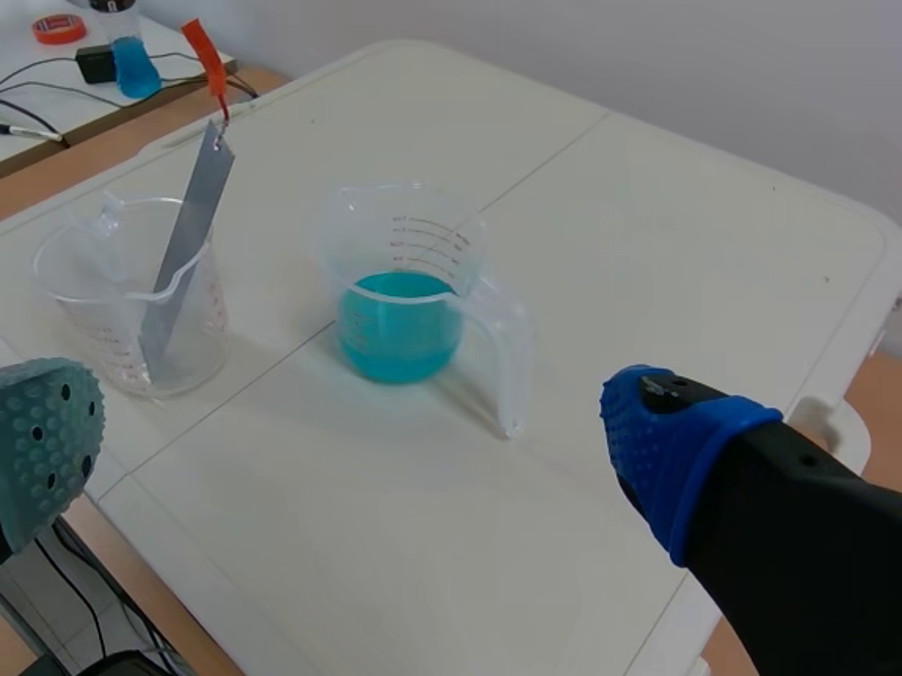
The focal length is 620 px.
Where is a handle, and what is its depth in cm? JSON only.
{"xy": [502, 317], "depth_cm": 31.6}
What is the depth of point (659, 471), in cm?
9.7
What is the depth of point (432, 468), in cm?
33.9
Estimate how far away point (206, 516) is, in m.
0.321
